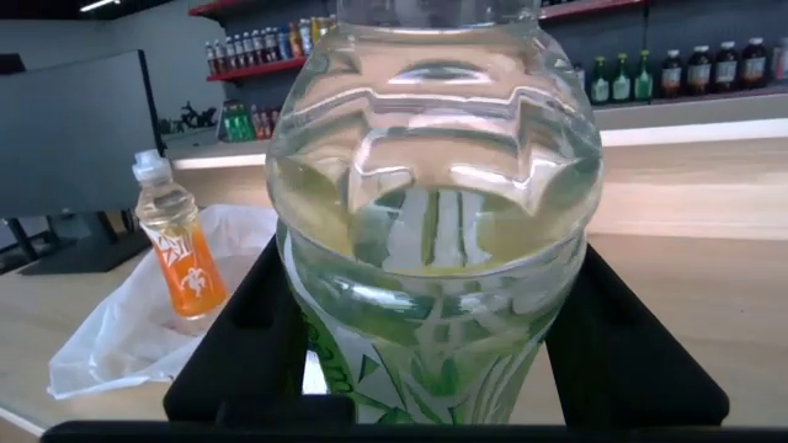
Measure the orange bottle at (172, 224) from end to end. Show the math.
Real size ~ 22.6 cm
Endpoints: (144, 152), (207, 313)
Size in the image = sqrt((207 - 144)**2 + (313 - 152)**2) = 173 px
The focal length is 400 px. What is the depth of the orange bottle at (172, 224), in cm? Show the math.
Depth = focal length * real size / size in the image = 400 * 22.6 / 173 = 52.3 cm
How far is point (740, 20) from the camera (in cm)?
160.9
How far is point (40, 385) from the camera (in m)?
0.486
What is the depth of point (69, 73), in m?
0.756
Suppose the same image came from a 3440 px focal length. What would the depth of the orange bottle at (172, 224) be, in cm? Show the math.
Depth = focal length * real size / size in the image = 3440 * 22.6 / 173 = 449.4 cm
